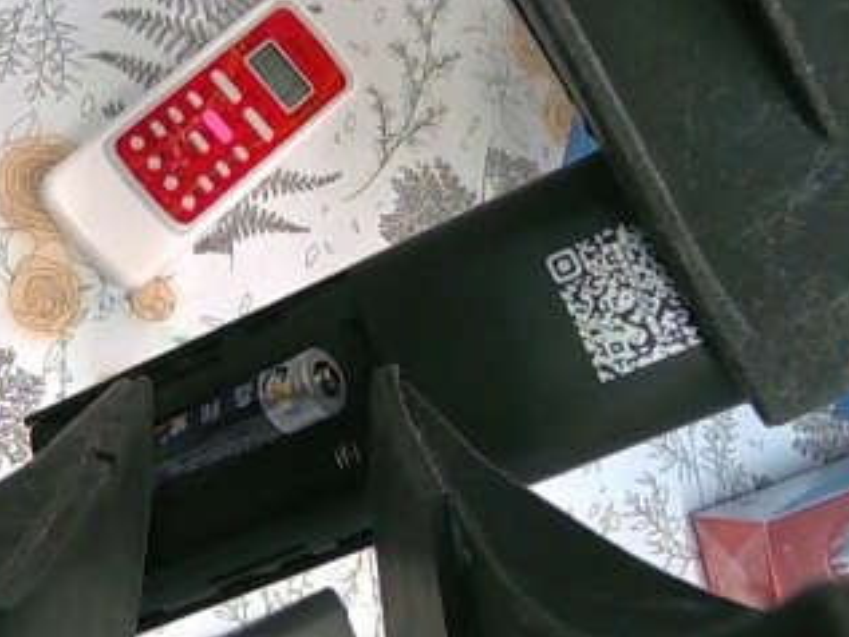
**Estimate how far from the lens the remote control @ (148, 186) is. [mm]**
~386 mm

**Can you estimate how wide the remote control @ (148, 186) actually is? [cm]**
~5.1 cm

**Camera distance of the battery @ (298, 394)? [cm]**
~14.9 cm

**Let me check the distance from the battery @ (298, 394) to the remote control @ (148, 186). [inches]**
~9.7 in

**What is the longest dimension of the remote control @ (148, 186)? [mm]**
~130 mm

